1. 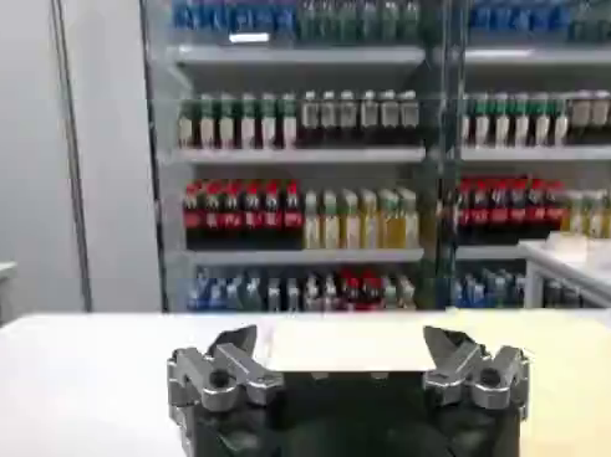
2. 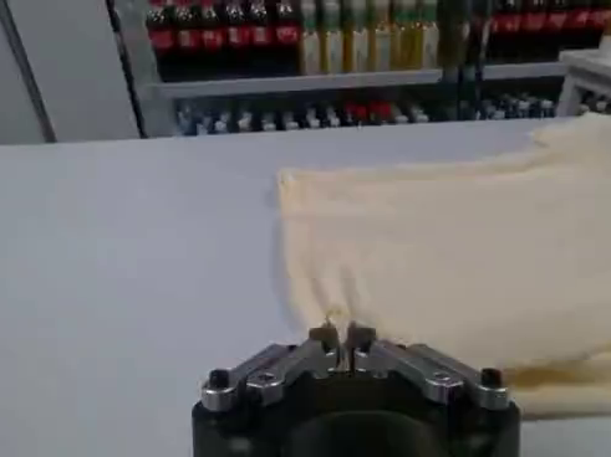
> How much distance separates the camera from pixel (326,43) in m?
1.21 m
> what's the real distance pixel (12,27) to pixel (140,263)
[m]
1.86 m
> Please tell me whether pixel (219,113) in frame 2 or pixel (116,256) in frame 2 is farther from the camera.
Pixel (219,113) in frame 2
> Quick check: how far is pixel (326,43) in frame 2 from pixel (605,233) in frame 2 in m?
1.06 m
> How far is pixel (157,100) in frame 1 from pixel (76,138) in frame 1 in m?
0.90 m
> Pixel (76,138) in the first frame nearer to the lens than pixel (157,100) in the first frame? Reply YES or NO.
NO
